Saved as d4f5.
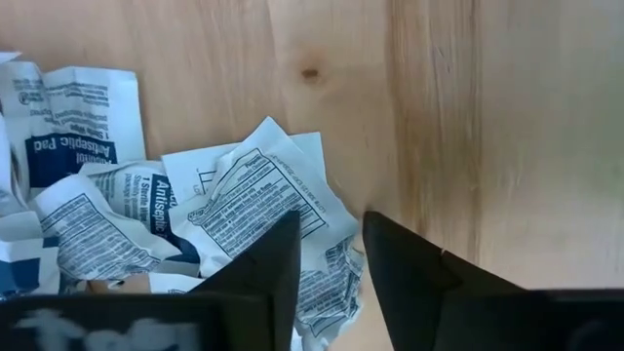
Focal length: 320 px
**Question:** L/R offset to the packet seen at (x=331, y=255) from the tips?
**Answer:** 0.003 m left

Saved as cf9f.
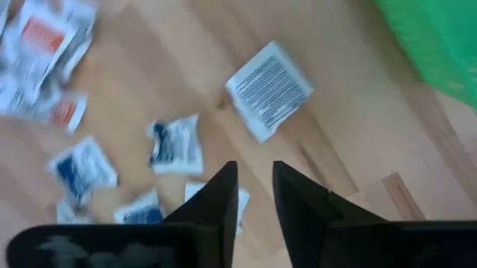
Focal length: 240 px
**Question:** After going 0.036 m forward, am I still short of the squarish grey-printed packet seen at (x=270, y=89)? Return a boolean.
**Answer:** true

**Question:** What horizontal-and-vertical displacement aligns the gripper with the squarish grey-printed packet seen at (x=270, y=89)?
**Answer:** 0.012 m right and 0.024 m up

